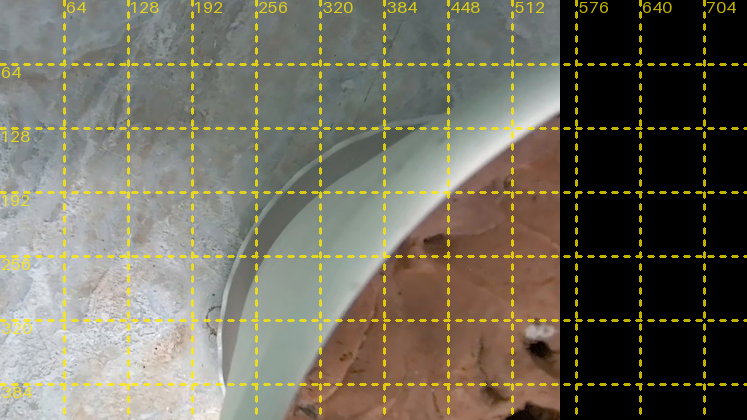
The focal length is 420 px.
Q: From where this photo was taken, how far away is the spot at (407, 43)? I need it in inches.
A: 9.6 in
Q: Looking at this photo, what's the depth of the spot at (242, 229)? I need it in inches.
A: 9.2 in
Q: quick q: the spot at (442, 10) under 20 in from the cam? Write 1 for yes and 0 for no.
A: 1
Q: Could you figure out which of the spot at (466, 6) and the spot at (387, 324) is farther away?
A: The spot at (466, 6)
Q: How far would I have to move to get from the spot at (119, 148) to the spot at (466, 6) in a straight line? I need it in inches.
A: 7.7 in
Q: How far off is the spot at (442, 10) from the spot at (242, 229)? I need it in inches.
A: 5.8 in
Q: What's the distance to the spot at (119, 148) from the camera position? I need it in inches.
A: 9.1 in
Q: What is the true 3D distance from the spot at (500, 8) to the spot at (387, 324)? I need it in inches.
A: 7.8 in
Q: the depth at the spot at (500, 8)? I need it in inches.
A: 9.7 in
